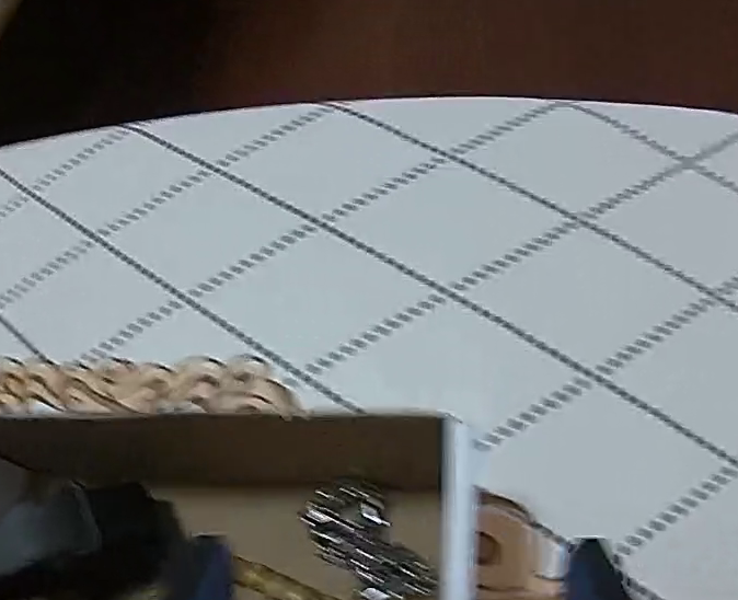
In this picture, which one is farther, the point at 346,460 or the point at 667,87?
the point at 667,87

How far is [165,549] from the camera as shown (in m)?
0.21

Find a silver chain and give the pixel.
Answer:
[370,532]

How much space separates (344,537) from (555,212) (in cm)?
14.7

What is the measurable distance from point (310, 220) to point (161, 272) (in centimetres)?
6.5

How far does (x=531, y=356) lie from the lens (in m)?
0.23

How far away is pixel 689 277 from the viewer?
23.8 cm

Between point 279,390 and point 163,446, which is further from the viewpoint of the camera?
point 279,390

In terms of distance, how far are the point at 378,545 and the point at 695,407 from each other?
0.12m

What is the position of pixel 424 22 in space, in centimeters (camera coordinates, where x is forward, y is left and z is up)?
(96.5, -8.0, 42.4)

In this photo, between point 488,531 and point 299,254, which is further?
point 299,254

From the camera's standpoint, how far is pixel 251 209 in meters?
0.28

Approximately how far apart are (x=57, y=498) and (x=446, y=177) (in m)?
0.19

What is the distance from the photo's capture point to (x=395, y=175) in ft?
0.91

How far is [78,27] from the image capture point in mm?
1101

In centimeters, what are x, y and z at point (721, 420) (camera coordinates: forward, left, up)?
(21.0, -12.3, -4.0)

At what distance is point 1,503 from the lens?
0.21 meters

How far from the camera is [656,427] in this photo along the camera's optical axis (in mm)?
213
